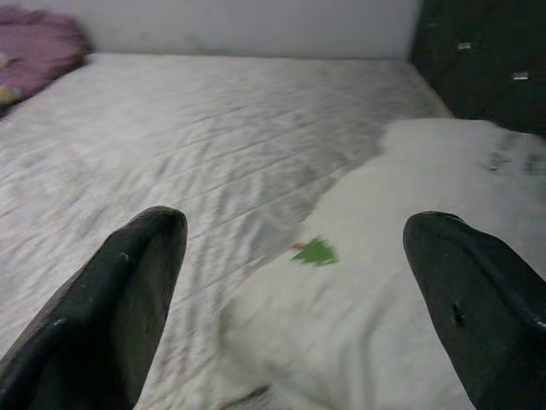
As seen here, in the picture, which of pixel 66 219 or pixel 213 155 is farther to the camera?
pixel 213 155

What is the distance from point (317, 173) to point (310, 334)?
1.488ft

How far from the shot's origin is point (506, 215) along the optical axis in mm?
385

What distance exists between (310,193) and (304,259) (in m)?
0.316

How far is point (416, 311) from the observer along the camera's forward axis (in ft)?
1.015

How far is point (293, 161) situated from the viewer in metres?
0.774

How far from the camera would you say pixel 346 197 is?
445 mm

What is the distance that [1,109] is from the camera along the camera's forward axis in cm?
94.3

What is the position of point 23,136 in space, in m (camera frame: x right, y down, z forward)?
(-0.628, -0.173, 0.858)

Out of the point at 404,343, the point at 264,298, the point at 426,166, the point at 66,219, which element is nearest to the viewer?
the point at 404,343

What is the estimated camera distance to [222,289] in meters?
0.499

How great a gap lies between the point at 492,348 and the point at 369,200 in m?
0.364

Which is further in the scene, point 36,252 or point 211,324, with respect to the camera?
point 36,252

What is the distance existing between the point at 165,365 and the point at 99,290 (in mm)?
407

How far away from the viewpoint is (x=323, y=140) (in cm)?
84.6

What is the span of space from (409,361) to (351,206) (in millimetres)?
188

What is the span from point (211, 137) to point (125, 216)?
313 mm

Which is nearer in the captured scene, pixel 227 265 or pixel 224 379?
pixel 224 379

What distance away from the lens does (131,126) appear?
891 millimetres

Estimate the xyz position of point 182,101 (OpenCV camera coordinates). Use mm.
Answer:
(-278, -307, 1019)

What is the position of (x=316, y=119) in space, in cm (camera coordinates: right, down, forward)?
(10.8, -23.3, 93.6)

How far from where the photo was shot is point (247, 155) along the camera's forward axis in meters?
0.787

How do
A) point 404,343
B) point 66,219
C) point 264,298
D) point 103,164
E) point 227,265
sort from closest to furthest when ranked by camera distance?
1. point 404,343
2. point 264,298
3. point 227,265
4. point 66,219
5. point 103,164
